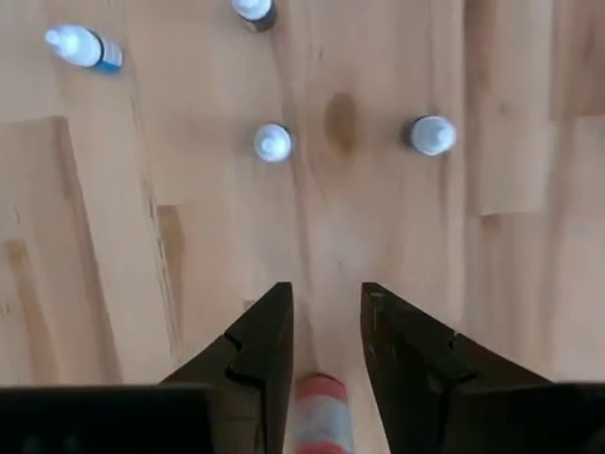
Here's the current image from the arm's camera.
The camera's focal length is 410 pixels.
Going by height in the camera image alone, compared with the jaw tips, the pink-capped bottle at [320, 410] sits lower.
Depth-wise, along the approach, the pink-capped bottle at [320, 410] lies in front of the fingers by 8 centimeters.
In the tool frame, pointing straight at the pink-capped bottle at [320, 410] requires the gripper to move down.
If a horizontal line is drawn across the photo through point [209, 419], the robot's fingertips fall above it.
